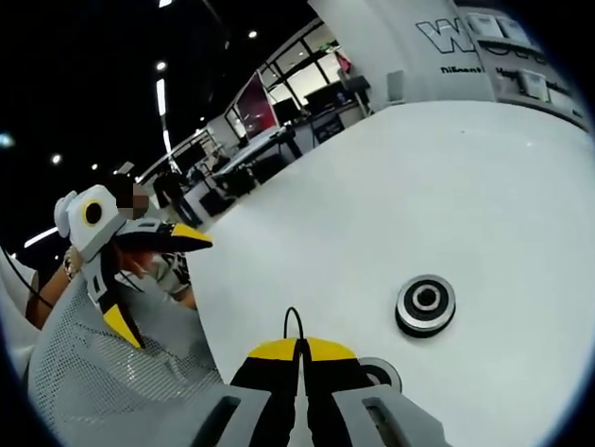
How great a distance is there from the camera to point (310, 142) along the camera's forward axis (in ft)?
6.448

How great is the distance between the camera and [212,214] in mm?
3653

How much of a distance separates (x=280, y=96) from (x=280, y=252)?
429.6cm

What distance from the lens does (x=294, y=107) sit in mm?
2453

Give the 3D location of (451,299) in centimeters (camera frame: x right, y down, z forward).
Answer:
(9.8, 4.6, 9.2)

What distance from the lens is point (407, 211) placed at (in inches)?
8.06

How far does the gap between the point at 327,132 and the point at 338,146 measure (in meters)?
1.634

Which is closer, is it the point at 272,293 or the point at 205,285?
the point at 272,293

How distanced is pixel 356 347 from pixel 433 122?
0.596 m

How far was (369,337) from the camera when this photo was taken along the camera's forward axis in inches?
4.67

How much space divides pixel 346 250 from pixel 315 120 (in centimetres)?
203.7

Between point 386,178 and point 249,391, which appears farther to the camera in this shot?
point 386,178

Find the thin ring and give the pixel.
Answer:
[292, 322]

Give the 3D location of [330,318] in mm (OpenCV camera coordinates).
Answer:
(26, 77, 148)

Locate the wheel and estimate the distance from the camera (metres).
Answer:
(427, 302), 0.099 metres

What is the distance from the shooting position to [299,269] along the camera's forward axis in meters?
0.215

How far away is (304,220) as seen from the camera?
29.6cm

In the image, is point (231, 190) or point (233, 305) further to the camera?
point (231, 190)

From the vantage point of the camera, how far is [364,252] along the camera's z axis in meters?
0.189
